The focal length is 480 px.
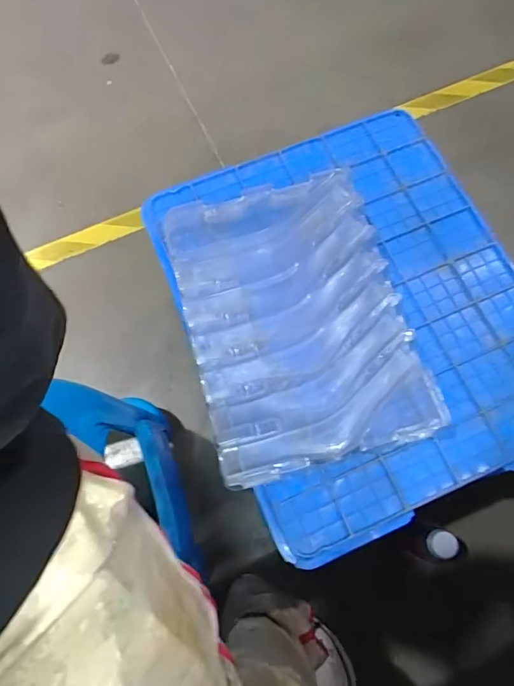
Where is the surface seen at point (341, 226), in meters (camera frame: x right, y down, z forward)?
(0.122, -0.166, 0.690)

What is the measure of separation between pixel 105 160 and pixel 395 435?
1.121m

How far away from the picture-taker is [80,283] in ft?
3.289

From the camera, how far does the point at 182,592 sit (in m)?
0.373

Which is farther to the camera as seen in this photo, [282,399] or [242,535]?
[242,535]

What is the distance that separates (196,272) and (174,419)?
0.412 metres

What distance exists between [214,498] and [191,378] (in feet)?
0.793

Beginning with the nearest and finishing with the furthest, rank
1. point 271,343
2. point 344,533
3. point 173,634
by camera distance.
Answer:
point 173,634 < point 344,533 < point 271,343

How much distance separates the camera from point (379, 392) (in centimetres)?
61.7

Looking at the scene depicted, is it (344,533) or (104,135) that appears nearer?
(344,533)

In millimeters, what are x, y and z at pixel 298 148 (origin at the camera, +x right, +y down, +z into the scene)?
(65, -310, 768)

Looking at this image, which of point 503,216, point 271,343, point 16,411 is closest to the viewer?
point 16,411

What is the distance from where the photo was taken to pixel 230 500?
0.894 metres

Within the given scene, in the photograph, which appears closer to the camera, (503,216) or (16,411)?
(16,411)

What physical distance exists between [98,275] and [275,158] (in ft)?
1.505

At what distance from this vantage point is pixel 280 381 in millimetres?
631

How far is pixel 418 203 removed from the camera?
2.441 ft

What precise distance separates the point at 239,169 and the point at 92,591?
0.621 meters

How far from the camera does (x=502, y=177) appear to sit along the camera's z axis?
46.21 inches

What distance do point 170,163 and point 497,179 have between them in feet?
2.745

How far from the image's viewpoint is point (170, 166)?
1.311 metres

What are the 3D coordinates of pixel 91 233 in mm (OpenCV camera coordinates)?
(-369, -244, 1078)

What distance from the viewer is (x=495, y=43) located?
5.002ft
